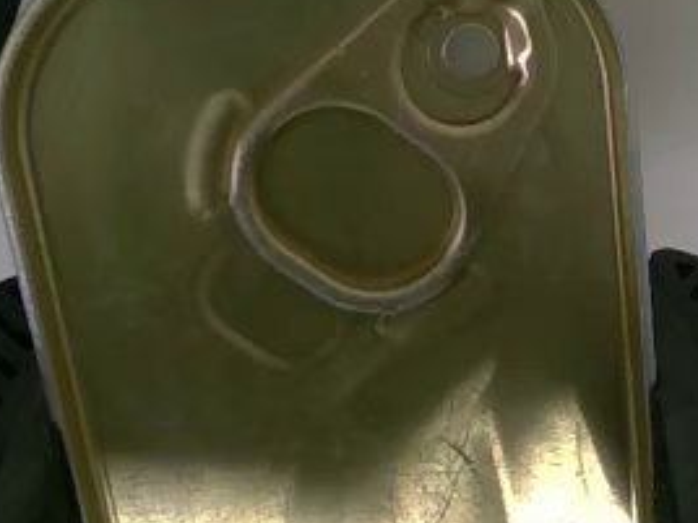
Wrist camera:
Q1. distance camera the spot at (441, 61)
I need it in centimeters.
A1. 8.7 centimeters

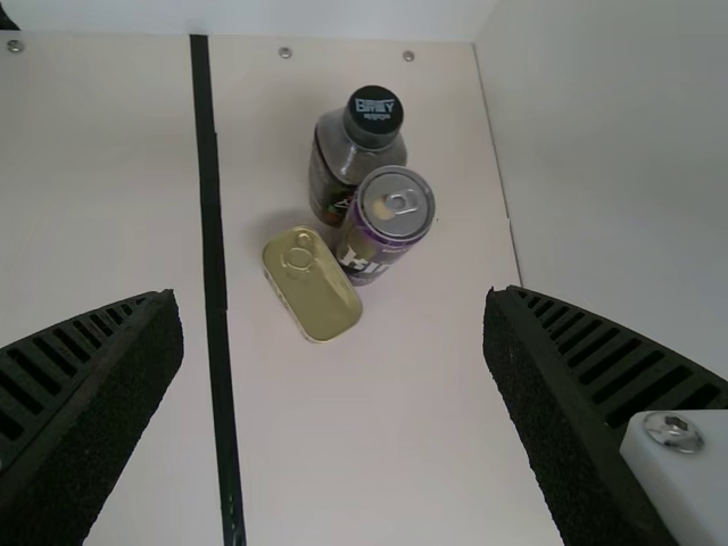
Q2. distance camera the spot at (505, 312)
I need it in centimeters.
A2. 10.1 centimeters

